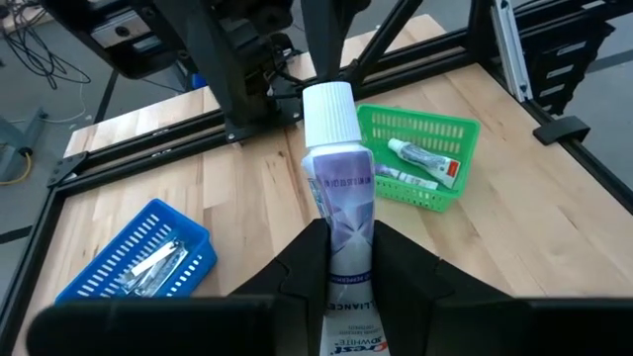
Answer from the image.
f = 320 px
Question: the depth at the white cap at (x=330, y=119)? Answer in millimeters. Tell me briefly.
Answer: Roughly 90 millimetres from the viewpoint.

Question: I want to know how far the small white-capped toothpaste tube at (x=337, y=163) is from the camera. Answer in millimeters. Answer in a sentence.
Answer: The depth is 88 millimetres.

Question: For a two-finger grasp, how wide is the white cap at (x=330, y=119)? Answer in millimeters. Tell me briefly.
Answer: About 15 millimetres, judging by the image.

